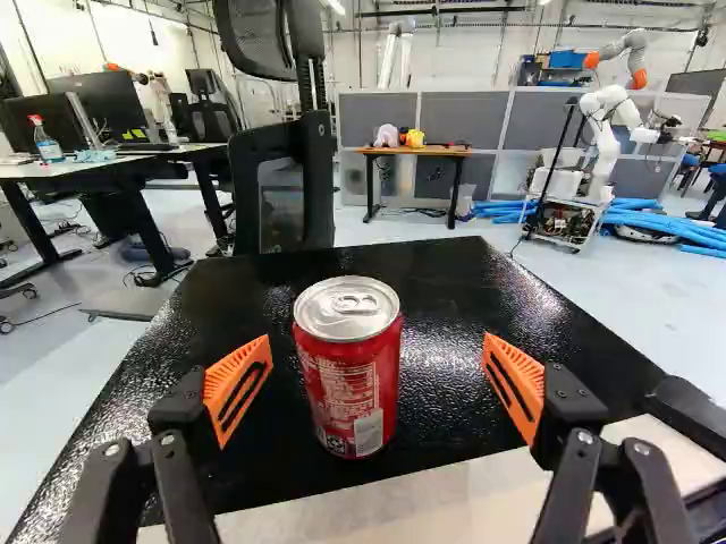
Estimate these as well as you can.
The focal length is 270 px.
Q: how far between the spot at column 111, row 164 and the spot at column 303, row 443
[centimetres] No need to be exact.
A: 180 cm.
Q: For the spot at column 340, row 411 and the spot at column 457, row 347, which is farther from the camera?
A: The spot at column 457, row 347.
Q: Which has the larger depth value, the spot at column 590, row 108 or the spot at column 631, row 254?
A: The spot at column 631, row 254.
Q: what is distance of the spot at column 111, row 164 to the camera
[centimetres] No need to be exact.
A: 129 cm.
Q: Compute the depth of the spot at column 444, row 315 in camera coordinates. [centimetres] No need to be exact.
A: 30 cm.
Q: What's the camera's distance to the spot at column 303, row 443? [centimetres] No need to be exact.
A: 18 cm.
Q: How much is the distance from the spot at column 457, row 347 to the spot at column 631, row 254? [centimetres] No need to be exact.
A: 300 cm.
